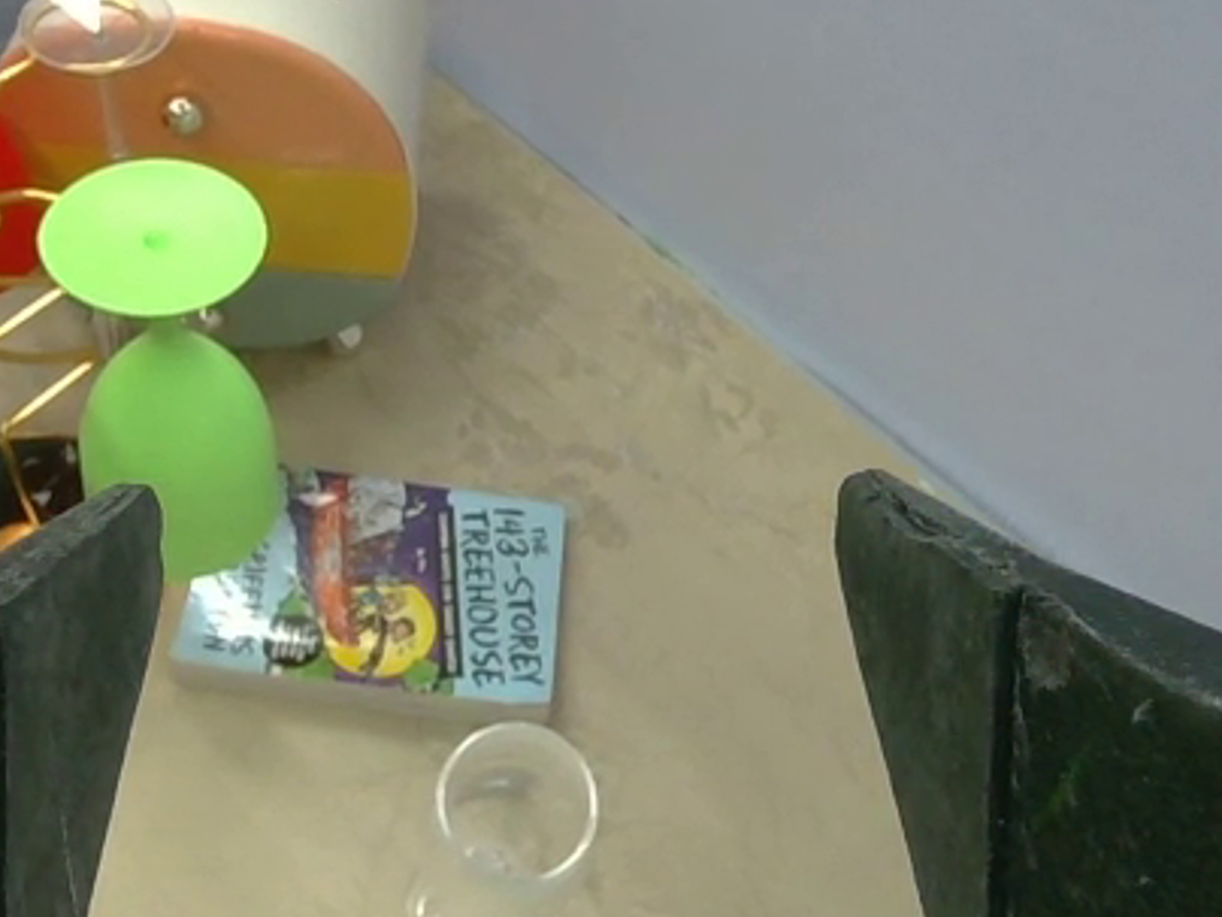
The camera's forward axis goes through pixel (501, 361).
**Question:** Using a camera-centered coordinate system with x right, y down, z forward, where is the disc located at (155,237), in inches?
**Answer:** (-4.7, -1.7, 16.2)

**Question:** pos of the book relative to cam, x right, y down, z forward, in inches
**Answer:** (-2.3, 5.0, 25.4)

